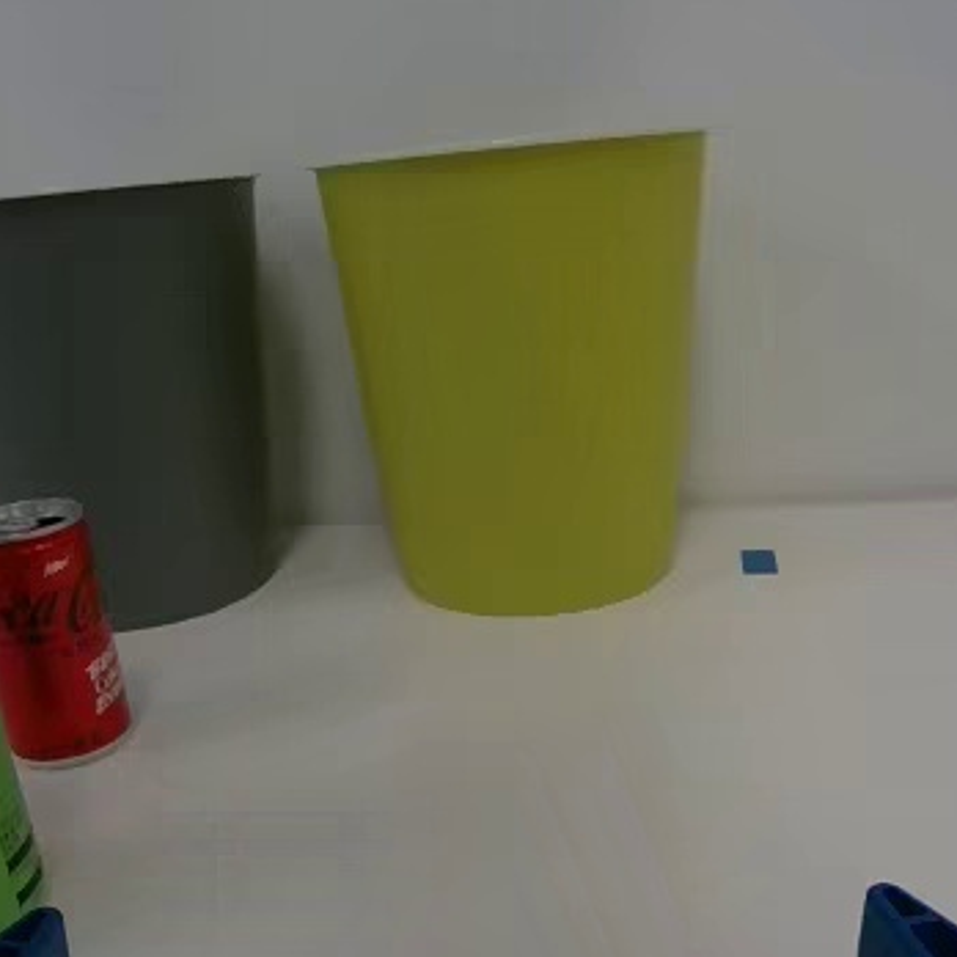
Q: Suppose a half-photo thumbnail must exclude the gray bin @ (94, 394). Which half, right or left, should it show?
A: right
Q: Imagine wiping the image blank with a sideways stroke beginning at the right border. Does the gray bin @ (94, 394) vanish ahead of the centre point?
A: no
